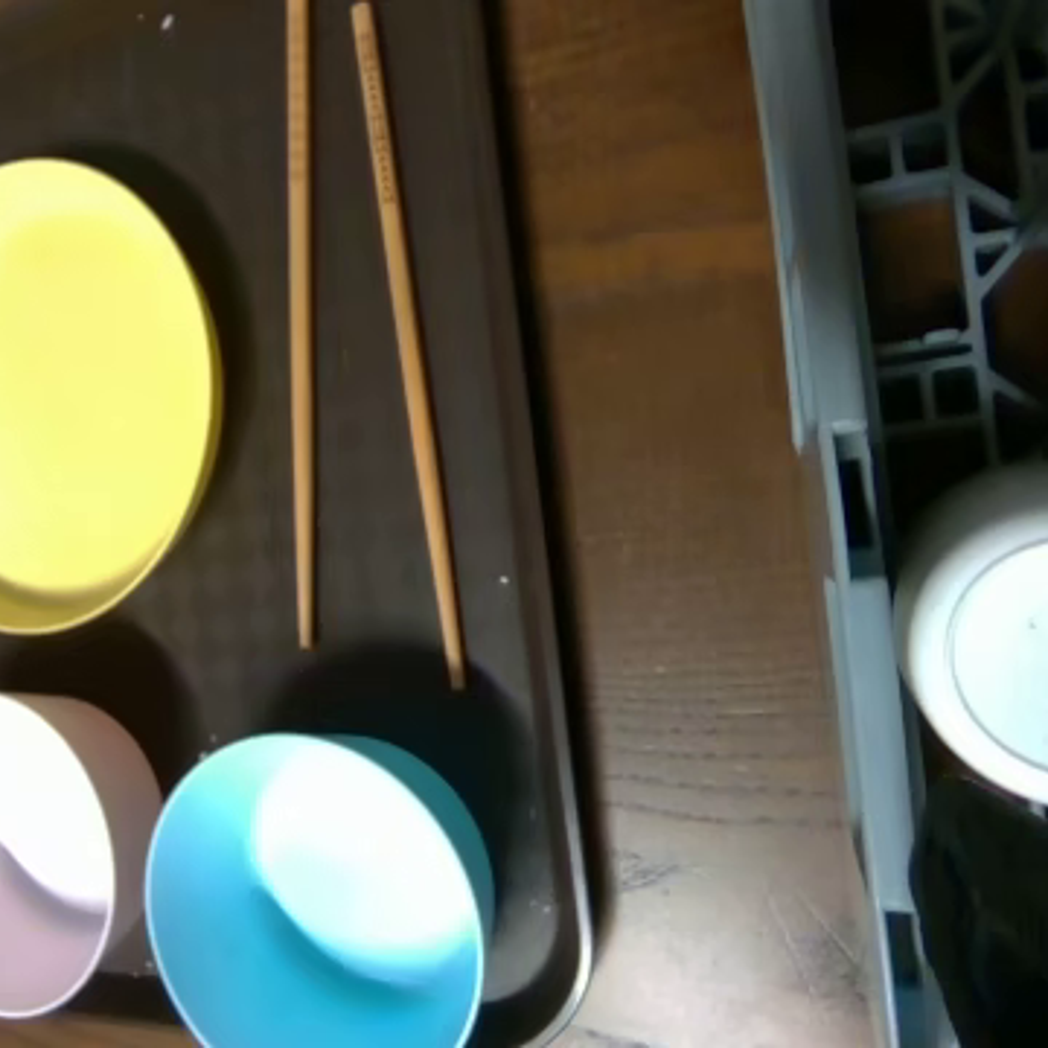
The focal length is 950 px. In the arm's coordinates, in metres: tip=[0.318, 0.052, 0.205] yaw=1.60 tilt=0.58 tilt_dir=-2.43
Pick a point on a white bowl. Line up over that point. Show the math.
White bowl: at (39, 758)
Going straight down, the gripper lands at: (696, 642)
Offset right in the image ≈ -0.249 m
Offset up in the image ≈ -0.056 m
Image right, in the arm's axes = (cos(yaw), sin(yaw)) = (cos(1.60), sin(1.60)) = (-0.029, 1.000)
Image up, in the arm's axes = (-sin(yaw), cos(yaw)) = (-1.000, -0.029)
Move = offset right · image right + offset up · image up = -0.249 · (-0.029, 1.000) + (-0.056) · (-1.000, -0.029) = (0.063, -0.247) m
New position = tip + move = (0.318, 0.052) + (0.063, -0.247) = (0.381, -0.195) m
Length of the move = √(0.063² + (-0.247)²) = 0.255 m
Lined up to begin with (within 0.02 m)? 0.255 ≥ 0.02, so no
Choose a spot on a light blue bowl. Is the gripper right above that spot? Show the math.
Light blue bowl: at (315, 868)
Going straight down, the gripper lands at: (696, 642)
Offset right in the image ≈ -0.134 m
Offset up in the image ≈ -0.088 m
Image right, in the arm's axes = (cos(yaw), sin(yaw)) = (cos(1.60), sin(1.60)) = (-0.029, 1.000)
Image up, in the arm's axes = (-sin(yaw), cos(yaw)) = (-1.000, -0.029)
Move = offset right · image right + offset up · image up = -0.134 · (-0.029, 1.000) + (-0.088) · (-1.000, -0.029) = (0.092, -0.131) m
New position = tip + move = (0.318, 0.052) + (0.092, -0.131) = (0.410, -0.079) m
Length of the move = √(0.092² + (-0.131)²) = 0.160 m
Lined up (within 0.02 m)? 0.160 ≥ 0.02, so no
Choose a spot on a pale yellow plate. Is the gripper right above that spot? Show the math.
Pale yellow plate: at (39, 353)
Going straight down, the gripper lands at: (696, 642)
Offset right in the image ≈ -0.259 m
Offset up in the image ≈ 0.106 m
Image right, in the arm's axes = (cos(yaw), sin(yaw)) = (cos(1.60), sin(1.60)) = (-0.029, 1.000)
Image up, in the arm's axes = (-sin(yaw), cos(yaw)) = (-1.000, -0.029)
Move = offset right · image right + offset up · image up = -0.259 · (-0.029, 1.000) + 0.106 · (-1.000, -0.029) = (-0.098, -0.262) m
New position = tip + move = (0.318, 0.052) + (-0.098, -0.262) = (0.220, -0.210) m
Length of the move = √((-0.098)² + (-0.262)²) = 0.280 m
Lined up (within 0.02 m)? 0.280 ≥ 0.02, so no
